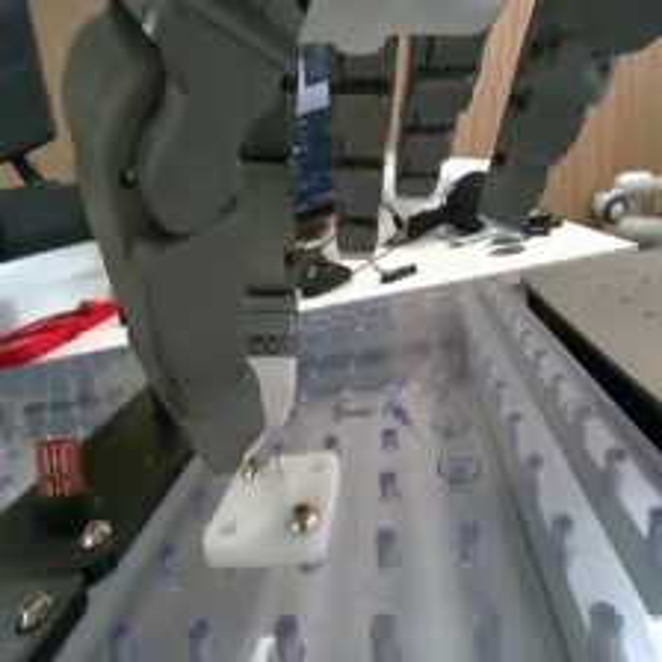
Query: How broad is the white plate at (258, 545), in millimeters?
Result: 41
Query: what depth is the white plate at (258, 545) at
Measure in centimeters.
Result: 12.1
